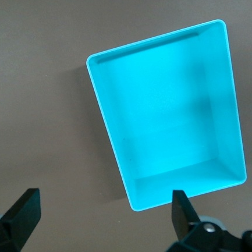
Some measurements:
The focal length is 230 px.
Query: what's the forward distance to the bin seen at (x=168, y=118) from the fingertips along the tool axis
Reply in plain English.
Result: Along the gripper's pointing direction, the bin seen at (x=168, y=118) lies ahead of the fingertips by 33.0 cm.
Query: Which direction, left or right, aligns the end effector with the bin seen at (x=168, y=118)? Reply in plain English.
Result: In this image, the bin seen at (x=168, y=118) sits on the gripper's right.
